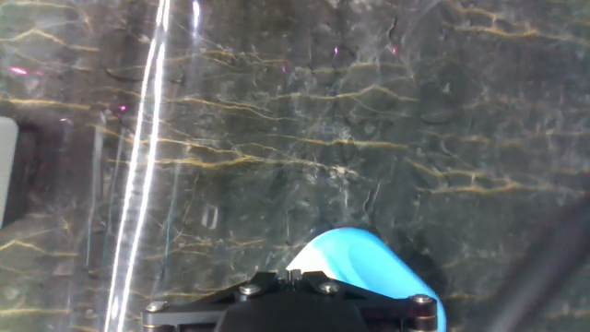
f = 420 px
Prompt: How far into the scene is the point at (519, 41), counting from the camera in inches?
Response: 15.1 inches

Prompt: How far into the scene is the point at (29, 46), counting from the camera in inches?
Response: 11.3 inches

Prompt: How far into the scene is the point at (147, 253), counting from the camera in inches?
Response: 12.2 inches

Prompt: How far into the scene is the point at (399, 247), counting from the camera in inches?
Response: 14.5 inches

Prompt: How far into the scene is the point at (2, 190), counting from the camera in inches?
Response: 9.8 inches

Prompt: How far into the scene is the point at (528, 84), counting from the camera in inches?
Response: 15.4 inches

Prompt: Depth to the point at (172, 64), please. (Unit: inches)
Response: 12.1 inches

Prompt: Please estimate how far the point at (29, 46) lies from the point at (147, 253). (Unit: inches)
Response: 6.5 inches

